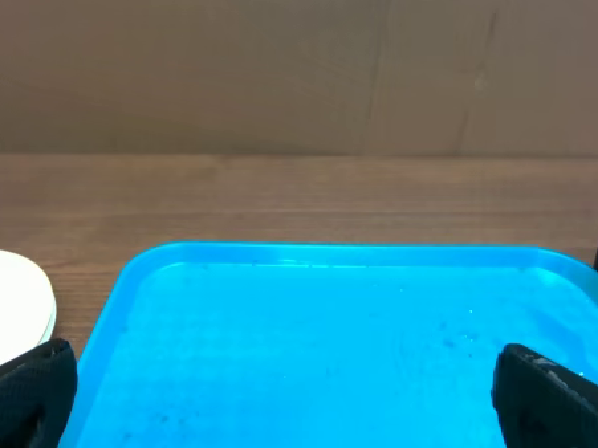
1. How far is the tray located at column 322, row 342 displaced sideways from the gripper fingers?
right 3 cm
2. With 40 cm more along my pointing direction, would I still be short of the tray located at column 322, row 342? (Y/N)
N
